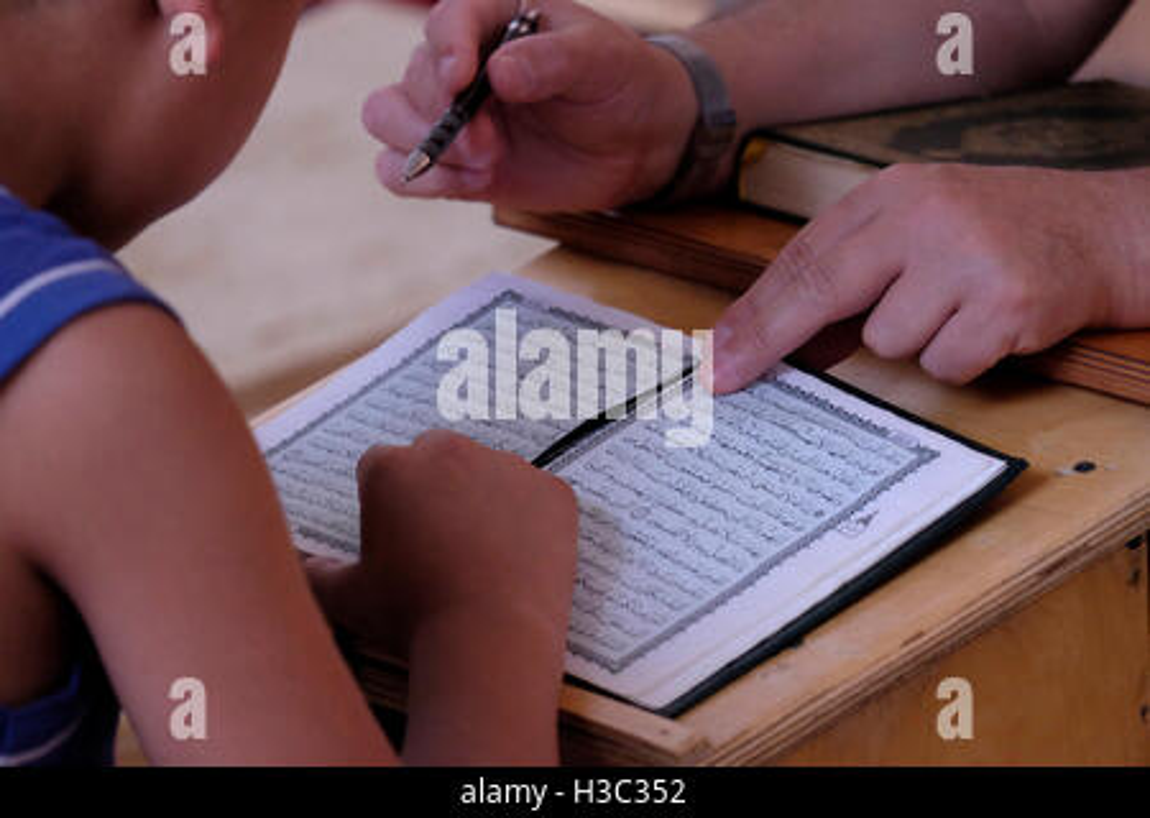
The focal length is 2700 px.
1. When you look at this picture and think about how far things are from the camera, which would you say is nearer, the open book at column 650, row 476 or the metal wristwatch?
In the depth comparison of the open book at column 650, row 476 and the metal wristwatch, the closer one is the open book.
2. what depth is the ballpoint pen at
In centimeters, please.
From the viewpoint of this photo, the ballpoint pen is 113.7cm away.
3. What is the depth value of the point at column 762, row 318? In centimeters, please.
The camera is separated from the point at column 762, row 318 by 107.4cm.
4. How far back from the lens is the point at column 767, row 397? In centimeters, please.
The scene depth at the point at column 767, row 397 is 105.9cm.
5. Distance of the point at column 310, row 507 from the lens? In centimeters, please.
From where the picture was taken, the point at column 310, row 507 is about 102.3cm away.
